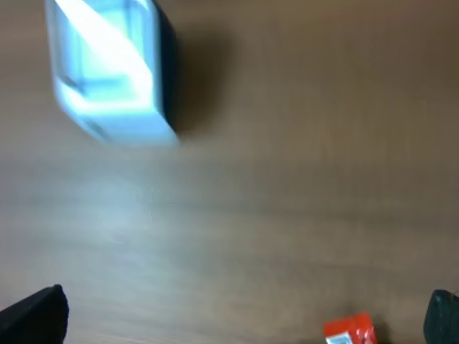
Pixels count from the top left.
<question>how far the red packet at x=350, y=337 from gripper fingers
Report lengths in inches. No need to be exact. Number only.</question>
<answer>8</answer>
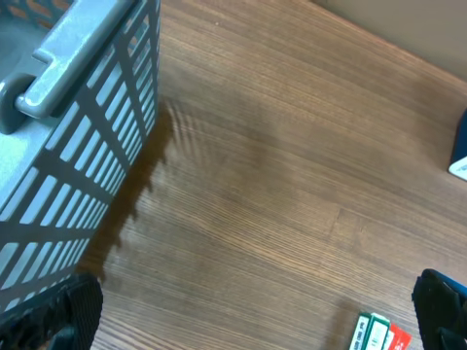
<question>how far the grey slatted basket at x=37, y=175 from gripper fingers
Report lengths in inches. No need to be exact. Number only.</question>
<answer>4</answer>
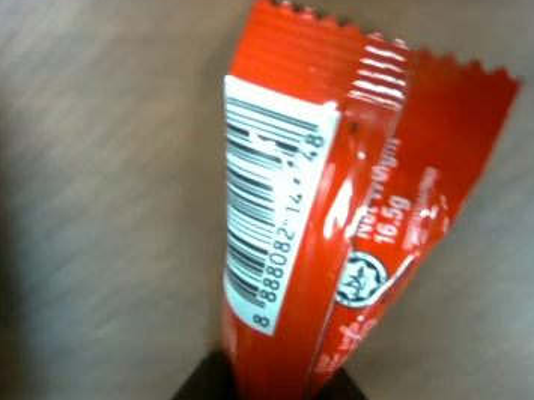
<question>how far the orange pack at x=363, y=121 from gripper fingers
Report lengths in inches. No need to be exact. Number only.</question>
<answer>2</answer>
